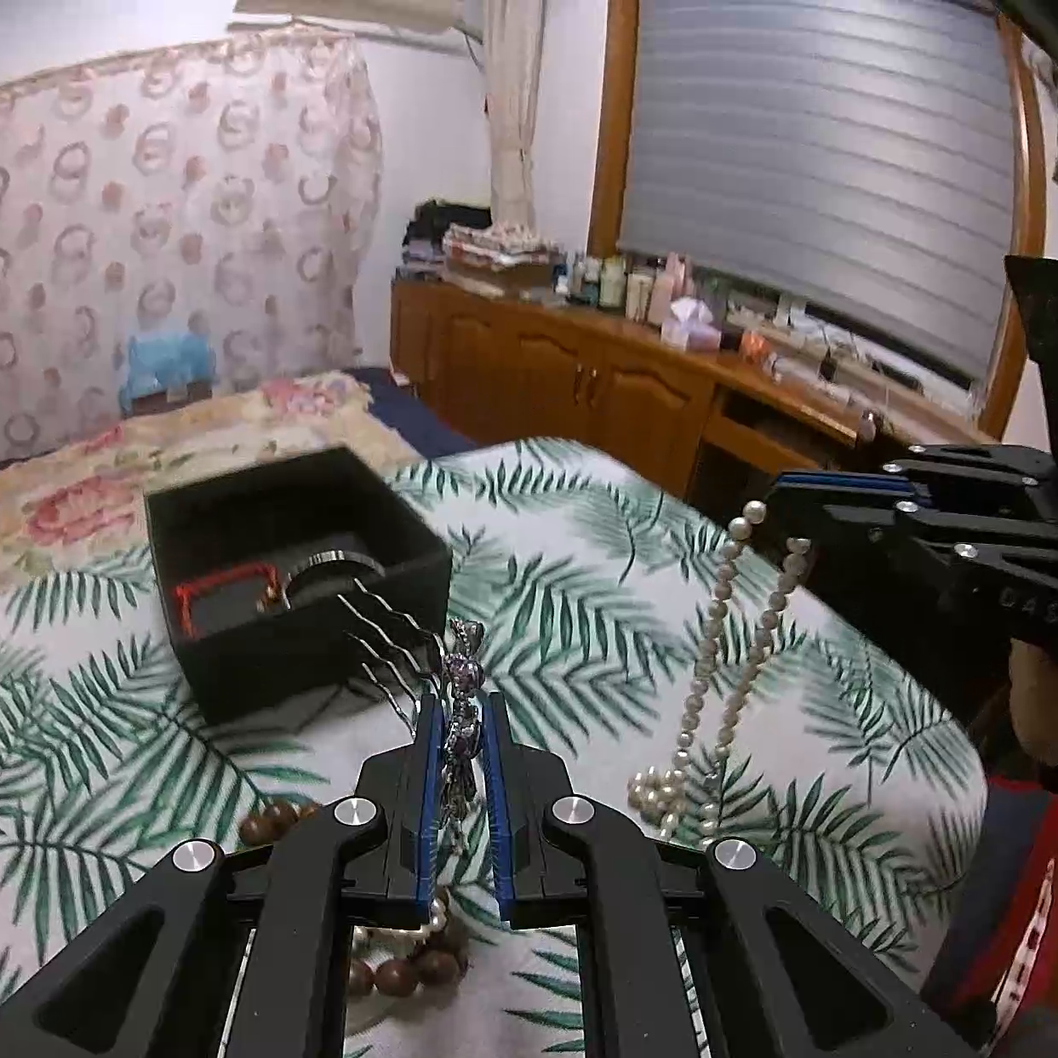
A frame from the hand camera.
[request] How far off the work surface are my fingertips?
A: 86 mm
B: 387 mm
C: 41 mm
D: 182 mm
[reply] A
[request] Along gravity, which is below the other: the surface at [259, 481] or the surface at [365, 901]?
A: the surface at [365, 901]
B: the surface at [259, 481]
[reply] B
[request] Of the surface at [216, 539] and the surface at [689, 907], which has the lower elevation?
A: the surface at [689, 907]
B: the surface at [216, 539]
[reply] B
